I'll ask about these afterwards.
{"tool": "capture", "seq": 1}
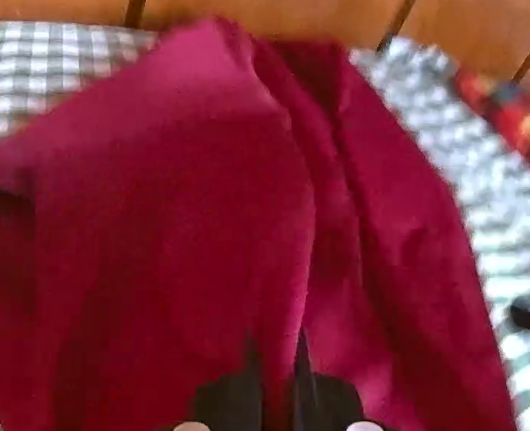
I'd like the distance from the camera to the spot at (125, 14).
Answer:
51.2 centimetres
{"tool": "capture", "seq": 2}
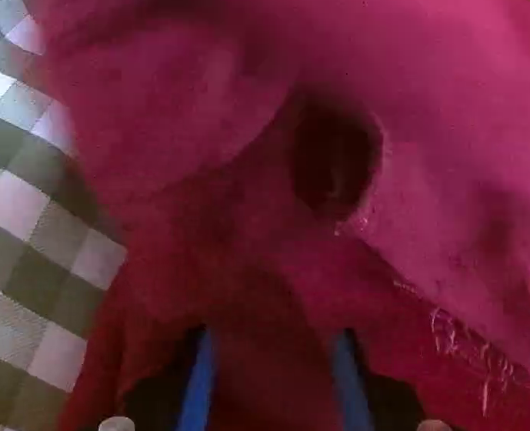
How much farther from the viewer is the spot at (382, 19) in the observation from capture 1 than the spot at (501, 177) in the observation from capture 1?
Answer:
17.7 centimetres
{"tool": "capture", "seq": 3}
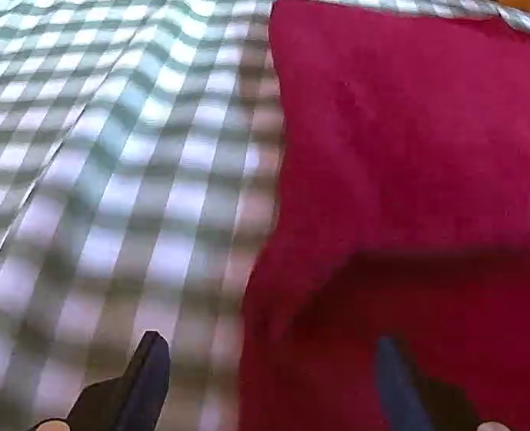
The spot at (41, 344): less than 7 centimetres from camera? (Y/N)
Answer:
N
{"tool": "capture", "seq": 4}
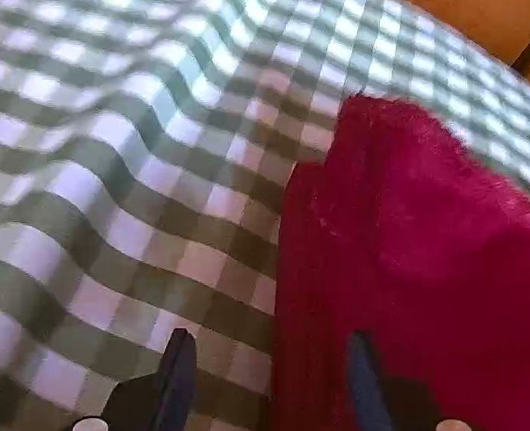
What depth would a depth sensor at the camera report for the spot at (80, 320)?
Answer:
14.3 centimetres
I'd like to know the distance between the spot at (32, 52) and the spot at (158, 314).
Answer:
14.8 centimetres
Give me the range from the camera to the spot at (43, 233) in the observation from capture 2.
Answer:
11.2 centimetres
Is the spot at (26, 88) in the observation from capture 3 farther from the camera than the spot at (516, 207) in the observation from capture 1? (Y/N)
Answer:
N
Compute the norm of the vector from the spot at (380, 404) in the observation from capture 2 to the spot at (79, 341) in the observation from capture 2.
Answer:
7.1 centimetres
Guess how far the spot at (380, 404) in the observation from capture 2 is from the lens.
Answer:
8.7 centimetres
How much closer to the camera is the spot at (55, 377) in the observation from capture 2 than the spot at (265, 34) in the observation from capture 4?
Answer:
16.5 centimetres
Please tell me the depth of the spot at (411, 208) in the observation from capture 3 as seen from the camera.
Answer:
16.8 centimetres
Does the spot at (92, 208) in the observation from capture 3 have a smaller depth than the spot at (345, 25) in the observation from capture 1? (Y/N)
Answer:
Y
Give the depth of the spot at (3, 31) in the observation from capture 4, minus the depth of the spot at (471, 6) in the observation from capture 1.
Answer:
-50.4 centimetres
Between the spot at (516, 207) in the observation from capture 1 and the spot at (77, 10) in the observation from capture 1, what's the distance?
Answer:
54.1 centimetres
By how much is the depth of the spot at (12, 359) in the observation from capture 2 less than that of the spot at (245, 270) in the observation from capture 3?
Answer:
8.5 centimetres
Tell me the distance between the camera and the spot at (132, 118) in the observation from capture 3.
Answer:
22.3 centimetres
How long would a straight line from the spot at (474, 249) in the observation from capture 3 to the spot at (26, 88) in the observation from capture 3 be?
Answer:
26.1 centimetres
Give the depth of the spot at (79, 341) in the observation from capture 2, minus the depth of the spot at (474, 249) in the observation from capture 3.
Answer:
-5.8 centimetres
